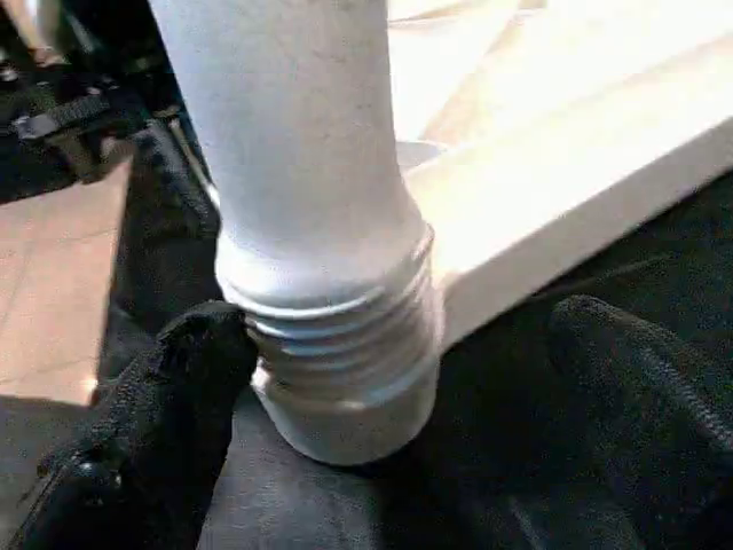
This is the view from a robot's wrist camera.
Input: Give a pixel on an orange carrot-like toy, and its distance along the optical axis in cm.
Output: can't see any orange carrot-like toy
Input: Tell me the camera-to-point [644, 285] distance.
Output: about 19.0 centimetres
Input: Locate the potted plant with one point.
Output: no potted plant visible
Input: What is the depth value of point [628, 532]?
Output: about 12.3 centimetres
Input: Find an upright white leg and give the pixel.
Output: [309, 195]
